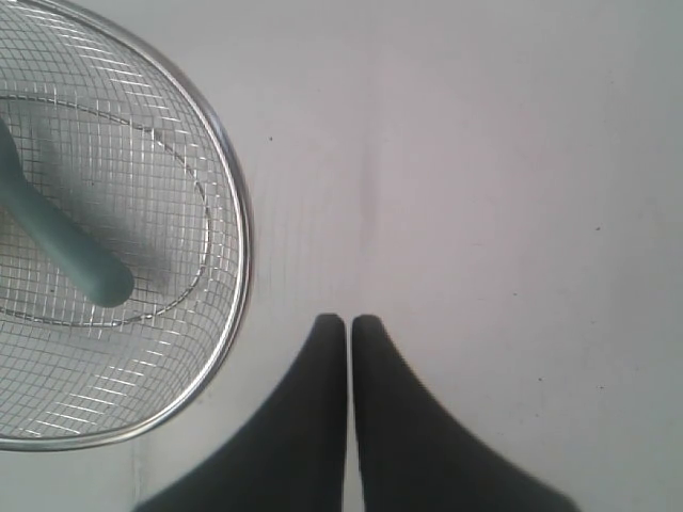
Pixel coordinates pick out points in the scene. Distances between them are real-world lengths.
1. how far apart the point at (464, 401) and the point at (522, 274)
Roughly is fine.
69 millimetres
2. Estimate the camera's range to the point at (583, 211). Roughly is fine.
239 millimetres
3. From where the camera sits, does the point at (445, 437) lie nearer than the point at (552, 372)? Reply YES or NO.
YES
4. What's the distance between the point at (83, 73) and the point at (80, 60)? Roughly is fine.
7 millimetres
5. What's the as-the-crow-flies distance from the point at (552, 372) to the point at (445, 437)? Roughly is fine.
200 millimetres
6. Could you estimate how far the point at (83, 73) is from the camera? Roughly is fine.
282 millimetres
